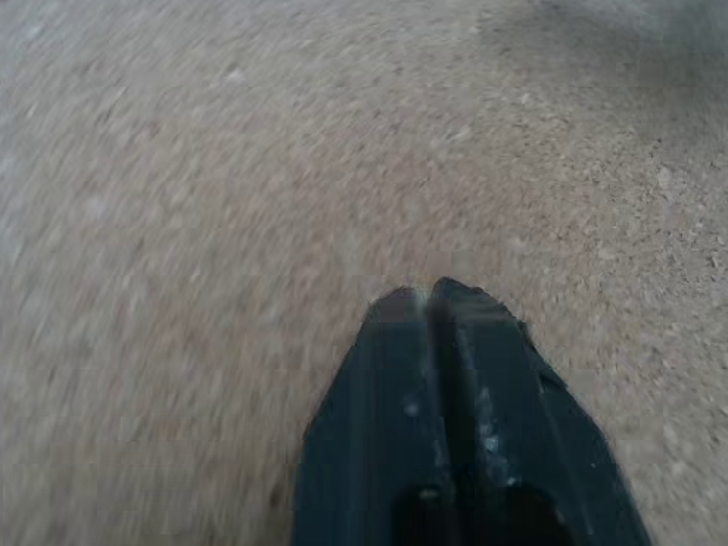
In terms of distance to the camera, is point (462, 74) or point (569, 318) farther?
point (462, 74)

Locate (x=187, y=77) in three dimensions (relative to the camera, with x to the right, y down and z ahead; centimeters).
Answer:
(-4.6, -5.1, 15.0)

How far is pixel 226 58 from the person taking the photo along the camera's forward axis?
15.6 cm

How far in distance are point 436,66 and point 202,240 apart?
8.5cm

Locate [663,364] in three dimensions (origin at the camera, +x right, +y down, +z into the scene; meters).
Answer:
(0.055, 0.017, 0.105)

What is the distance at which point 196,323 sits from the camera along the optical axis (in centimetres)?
10.5

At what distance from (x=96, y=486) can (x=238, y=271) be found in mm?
44

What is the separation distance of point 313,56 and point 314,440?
11.9 centimetres

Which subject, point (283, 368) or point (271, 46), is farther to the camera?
point (271, 46)

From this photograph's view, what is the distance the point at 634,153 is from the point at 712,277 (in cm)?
3.9

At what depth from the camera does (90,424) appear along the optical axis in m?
0.093

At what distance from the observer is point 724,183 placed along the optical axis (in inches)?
5.38

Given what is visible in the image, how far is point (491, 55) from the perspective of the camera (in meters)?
0.165

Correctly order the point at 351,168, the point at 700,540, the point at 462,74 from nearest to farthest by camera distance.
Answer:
the point at 700,540 → the point at 351,168 → the point at 462,74

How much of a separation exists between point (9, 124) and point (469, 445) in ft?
0.425

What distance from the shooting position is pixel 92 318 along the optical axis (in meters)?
0.105

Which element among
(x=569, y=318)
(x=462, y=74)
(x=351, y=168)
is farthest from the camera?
(x=462, y=74)

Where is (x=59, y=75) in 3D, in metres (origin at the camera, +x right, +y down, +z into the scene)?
(-0.077, -0.050, 0.147)

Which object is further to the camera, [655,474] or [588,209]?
[588,209]

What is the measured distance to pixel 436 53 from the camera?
0.163 metres

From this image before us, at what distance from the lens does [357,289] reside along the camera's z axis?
0.111 meters

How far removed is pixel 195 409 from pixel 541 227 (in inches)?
3.10

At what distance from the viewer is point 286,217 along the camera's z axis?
122 millimetres
